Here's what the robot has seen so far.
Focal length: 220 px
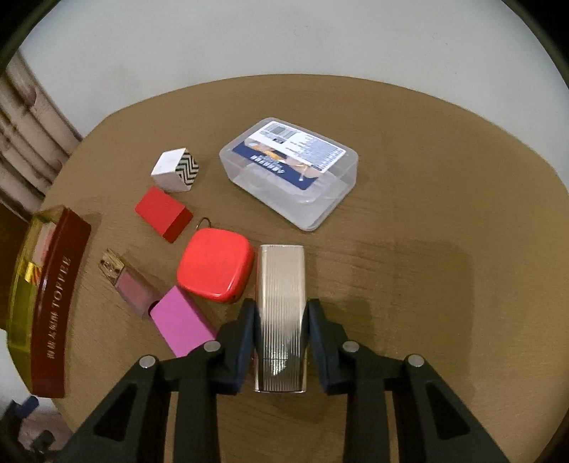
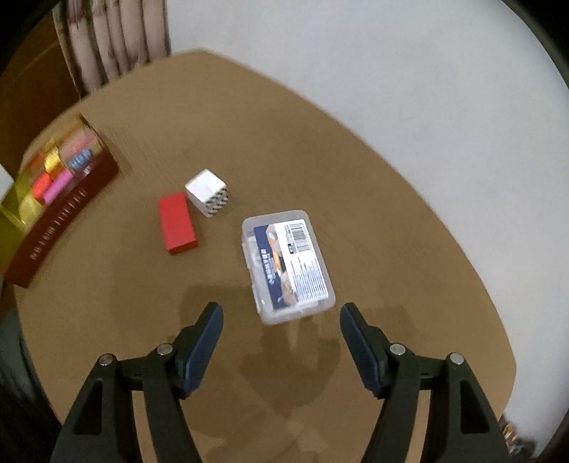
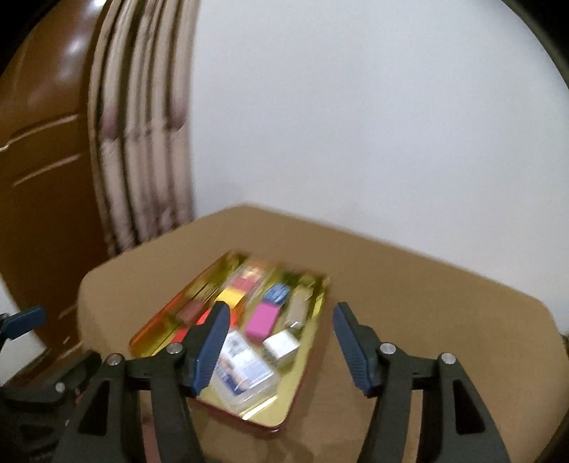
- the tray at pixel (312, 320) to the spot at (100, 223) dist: 83.7cm
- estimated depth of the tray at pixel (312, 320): 30.2cm
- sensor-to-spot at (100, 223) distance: 61.5cm
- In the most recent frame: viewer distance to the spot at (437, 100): 33.5cm
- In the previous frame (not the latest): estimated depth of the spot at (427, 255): 22.4cm
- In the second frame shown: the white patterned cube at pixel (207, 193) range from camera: 18.3cm
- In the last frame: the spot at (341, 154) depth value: 53.2cm
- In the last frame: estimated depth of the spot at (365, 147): 49.2cm
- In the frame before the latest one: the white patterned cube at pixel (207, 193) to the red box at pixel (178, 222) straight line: 3.8cm
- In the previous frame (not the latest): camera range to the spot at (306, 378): 16.1cm
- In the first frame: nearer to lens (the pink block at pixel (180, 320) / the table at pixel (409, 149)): the pink block
